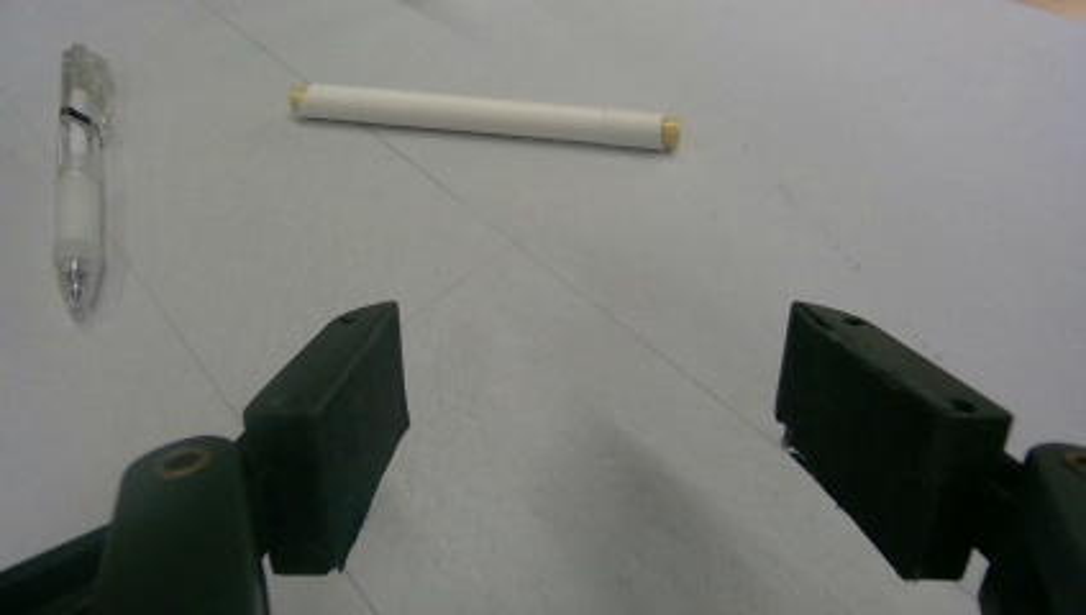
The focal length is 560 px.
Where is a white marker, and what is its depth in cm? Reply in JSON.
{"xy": [482, 116], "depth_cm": 20.5}
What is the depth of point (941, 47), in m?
0.257
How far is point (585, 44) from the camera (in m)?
0.251
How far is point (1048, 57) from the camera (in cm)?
25.3
